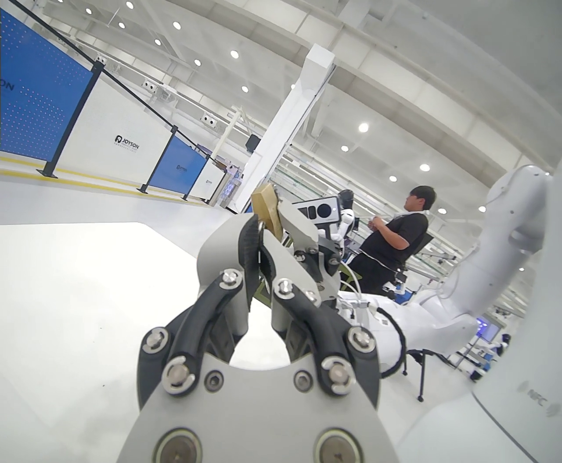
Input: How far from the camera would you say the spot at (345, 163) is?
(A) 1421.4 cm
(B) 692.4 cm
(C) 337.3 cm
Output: B
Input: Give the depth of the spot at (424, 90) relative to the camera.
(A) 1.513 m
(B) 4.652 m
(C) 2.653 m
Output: B
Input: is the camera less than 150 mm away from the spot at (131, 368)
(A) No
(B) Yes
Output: A
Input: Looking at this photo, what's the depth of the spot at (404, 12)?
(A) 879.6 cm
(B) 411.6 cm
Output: B
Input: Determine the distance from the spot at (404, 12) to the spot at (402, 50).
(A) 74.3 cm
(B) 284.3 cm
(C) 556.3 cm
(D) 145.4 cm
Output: A
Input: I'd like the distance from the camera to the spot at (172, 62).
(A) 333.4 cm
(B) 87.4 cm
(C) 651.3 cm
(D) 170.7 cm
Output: C
